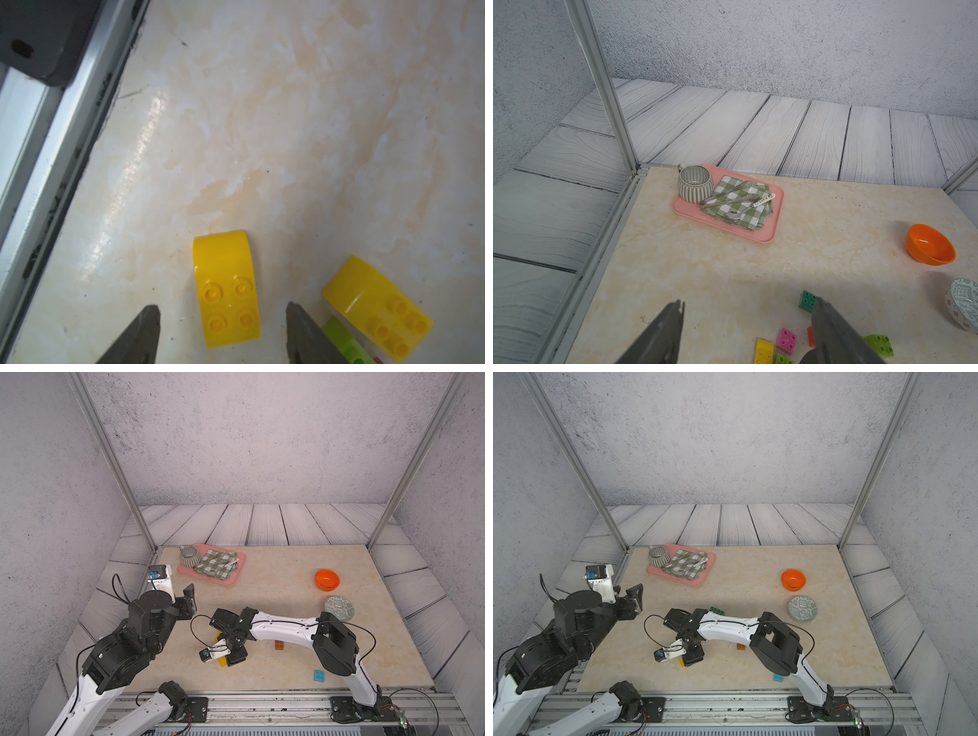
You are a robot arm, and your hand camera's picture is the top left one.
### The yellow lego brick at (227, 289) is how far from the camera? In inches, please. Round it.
4 in

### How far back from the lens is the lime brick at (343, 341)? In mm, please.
121 mm

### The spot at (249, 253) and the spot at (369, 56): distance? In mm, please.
133 mm

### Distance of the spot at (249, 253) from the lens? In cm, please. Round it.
11 cm

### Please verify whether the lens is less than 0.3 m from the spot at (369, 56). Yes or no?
Yes

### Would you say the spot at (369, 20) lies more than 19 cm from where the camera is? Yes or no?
No

